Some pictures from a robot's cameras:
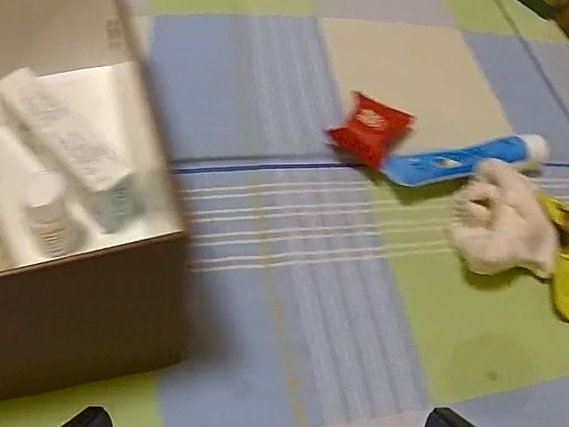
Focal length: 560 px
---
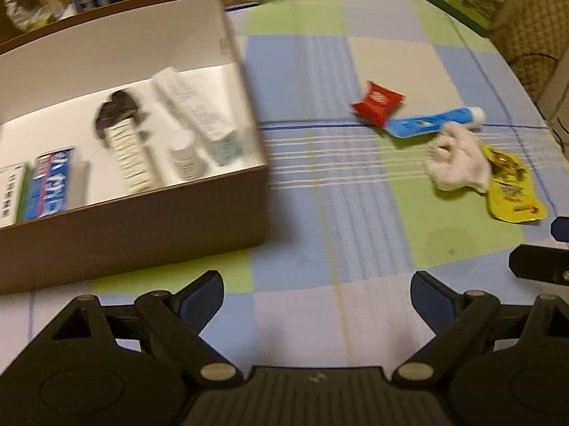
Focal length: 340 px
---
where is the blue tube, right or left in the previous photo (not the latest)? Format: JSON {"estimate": "right"}
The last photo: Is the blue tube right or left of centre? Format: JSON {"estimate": "right"}
